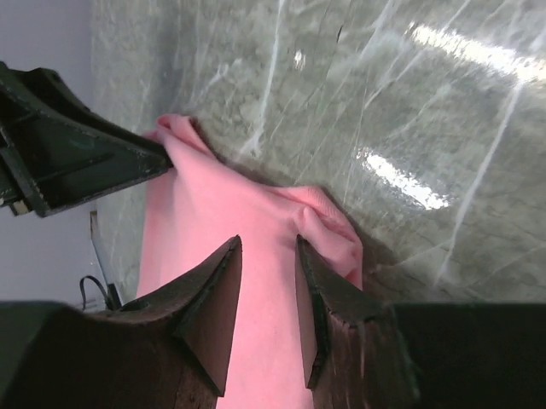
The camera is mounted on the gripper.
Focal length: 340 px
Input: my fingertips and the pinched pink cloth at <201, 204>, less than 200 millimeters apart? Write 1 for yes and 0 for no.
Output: 1
